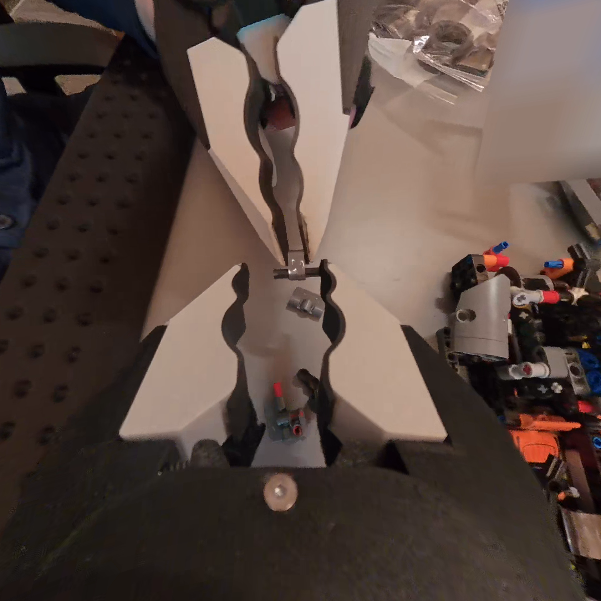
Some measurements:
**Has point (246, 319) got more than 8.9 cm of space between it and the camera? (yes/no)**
Yes.

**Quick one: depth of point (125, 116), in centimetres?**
22.4

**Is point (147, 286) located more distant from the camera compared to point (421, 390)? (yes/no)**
Yes.

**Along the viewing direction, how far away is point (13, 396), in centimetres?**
15.5

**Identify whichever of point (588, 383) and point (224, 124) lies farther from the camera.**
point (588, 383)

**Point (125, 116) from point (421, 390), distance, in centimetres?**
28.9

